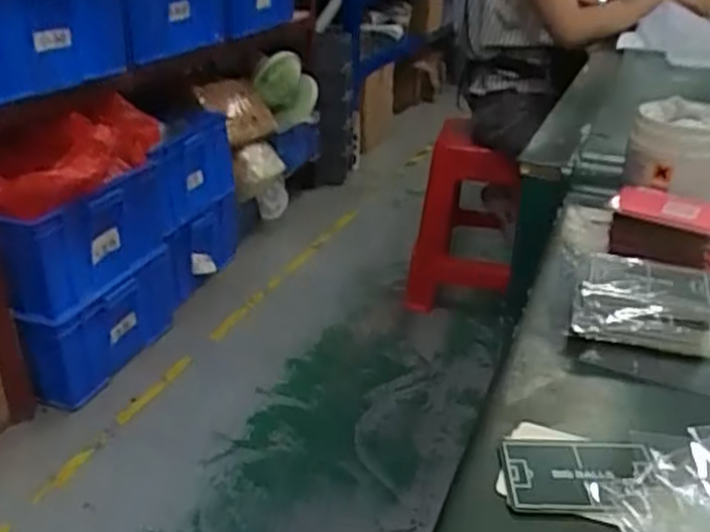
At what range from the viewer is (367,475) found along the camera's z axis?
142.0cm

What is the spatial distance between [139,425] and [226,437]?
8.44 inches

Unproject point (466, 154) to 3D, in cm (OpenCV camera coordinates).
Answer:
(30.2, -30.2, 194.1)

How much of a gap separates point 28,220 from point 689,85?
1193 millimetres

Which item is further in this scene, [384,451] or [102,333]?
[102,333]

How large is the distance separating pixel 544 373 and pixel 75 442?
1.321 metres

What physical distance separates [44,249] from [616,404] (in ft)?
4.235

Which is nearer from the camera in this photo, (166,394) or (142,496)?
(142,496)

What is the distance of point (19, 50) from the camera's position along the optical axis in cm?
137.8

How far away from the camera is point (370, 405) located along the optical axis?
63.65 inches

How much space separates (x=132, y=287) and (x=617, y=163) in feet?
4.208

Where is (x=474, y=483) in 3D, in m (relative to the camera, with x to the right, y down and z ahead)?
(0.064, 0.117, 0.385)

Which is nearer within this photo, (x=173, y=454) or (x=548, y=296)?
(x=548, y=296)

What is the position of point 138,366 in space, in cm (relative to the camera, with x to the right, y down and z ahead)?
(-52.3, 24.3, 177.2)

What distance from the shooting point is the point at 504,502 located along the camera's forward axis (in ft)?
1.209

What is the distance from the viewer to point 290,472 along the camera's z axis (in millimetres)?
1459

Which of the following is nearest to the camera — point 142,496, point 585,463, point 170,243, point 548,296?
point 585,463

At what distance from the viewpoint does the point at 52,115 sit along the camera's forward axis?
1532mm

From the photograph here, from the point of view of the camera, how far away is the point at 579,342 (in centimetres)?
48.7

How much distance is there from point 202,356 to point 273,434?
1.353 ft

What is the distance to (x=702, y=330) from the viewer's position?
47.3cm

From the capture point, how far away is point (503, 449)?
39.9 centimetres

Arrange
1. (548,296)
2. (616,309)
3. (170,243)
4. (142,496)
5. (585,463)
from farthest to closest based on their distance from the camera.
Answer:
(170,243), (142,496), (548,296), (616,309), (585,463)
